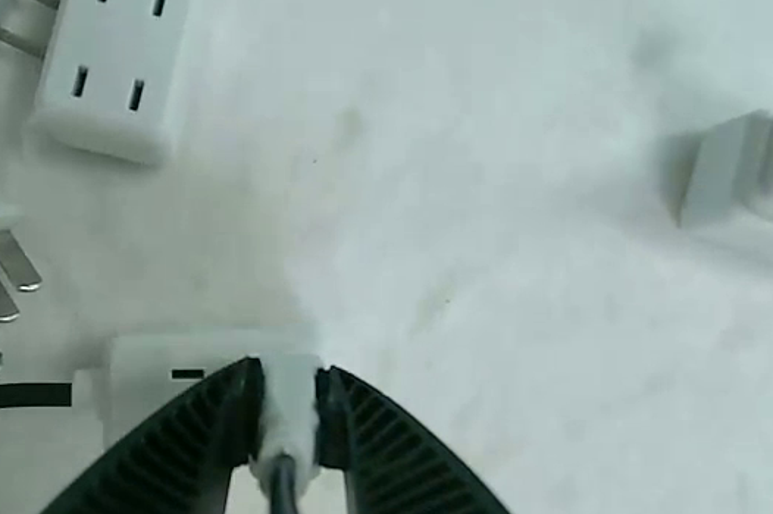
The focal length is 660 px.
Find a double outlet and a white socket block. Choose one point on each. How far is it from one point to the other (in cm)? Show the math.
Double outlet: pixel (124, 46), depth ≈ 13.5 cm
White socket block: pixel (168, 379), depth ≈ 15.1 cm
Difference in the image plane ≈ 7.0 cm
Depth difference = 15.1 - 13.5 = 1.6 cm
Distance = √(difference in the image plane² + depth difference²) = √(7.0² + 1.6²) = 7.2 cm
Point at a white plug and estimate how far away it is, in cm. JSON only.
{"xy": [288, 417], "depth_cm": 12.3}
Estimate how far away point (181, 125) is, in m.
0.155
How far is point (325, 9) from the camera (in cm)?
16.3
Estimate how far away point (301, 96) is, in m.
0.161
